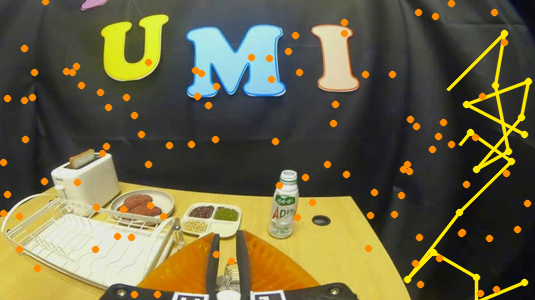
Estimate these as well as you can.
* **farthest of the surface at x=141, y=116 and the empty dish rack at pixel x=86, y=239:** the surface at x=141, y=116
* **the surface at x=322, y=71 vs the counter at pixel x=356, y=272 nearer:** the counter at pixel x=356, y=272
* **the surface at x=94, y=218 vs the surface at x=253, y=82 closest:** the surface at x=94, y=218
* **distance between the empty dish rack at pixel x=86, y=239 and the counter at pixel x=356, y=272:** 63.3 cm
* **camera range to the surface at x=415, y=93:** 69.8 cm
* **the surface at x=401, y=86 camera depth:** 73.7 cm
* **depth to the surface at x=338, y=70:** 75.6 cm
